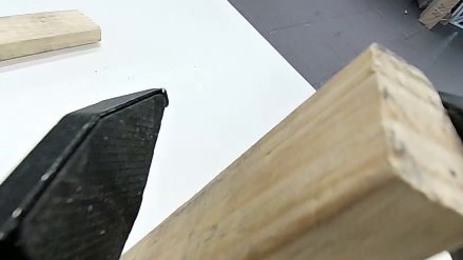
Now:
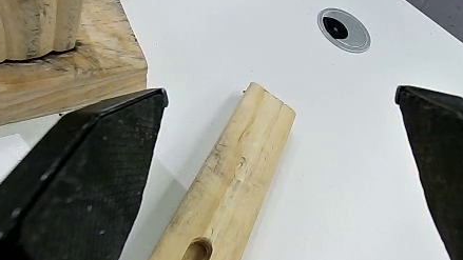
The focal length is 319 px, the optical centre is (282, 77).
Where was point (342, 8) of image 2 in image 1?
hidden
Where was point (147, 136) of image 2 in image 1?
on the gripper
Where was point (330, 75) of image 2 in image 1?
hidden
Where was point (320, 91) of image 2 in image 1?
hidden
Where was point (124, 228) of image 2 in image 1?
on the gripper
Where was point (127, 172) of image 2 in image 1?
on the gripper
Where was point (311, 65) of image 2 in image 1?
hidden
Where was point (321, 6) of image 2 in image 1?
hidden
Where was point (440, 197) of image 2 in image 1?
on the gripper
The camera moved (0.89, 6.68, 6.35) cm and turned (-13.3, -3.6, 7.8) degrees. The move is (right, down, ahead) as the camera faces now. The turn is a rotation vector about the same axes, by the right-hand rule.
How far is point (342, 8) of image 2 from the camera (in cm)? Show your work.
Same point in image 1: hidden, so can't triangulate
Estimated depth: about 33.5 cm
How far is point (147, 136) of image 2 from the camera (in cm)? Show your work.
Same point in image 1: it moves with the camera, so can't triangulate
Estimated depth: about 8.5 cm
